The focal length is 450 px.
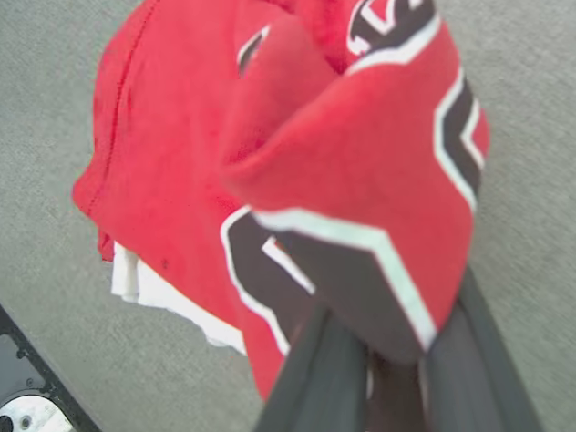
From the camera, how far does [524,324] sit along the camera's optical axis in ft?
0.58

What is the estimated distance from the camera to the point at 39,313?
10.59 inches

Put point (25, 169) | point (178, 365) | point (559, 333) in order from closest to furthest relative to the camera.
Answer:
point (559, 333) < point (178, 365) < point (25, 169)

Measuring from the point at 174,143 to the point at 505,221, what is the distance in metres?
0.14

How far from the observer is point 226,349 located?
0.22 meters

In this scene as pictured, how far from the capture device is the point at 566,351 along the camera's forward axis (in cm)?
17.0

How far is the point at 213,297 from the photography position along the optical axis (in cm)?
18.4

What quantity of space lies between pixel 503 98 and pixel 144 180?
0.16 meters

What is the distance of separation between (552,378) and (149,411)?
0.18 m

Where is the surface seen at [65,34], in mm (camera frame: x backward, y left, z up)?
(-278, 127, 106)

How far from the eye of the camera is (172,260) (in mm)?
193

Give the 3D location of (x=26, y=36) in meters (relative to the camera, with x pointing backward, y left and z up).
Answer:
(-0.288, 0.152, 0.107)

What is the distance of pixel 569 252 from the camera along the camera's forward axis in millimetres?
172

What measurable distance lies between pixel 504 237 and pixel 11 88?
28.6 centimetres

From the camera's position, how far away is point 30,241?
0.897 feet

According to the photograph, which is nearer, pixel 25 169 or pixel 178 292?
pixel 178 292

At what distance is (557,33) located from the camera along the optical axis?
0.18 meters

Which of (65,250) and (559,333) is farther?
(65,250)

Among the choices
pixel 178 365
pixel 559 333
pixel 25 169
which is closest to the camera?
pixel 559 333

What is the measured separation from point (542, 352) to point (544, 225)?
0.05 metres

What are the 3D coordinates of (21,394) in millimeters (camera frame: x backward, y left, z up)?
(-509, 254, -171)

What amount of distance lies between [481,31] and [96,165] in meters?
0.19
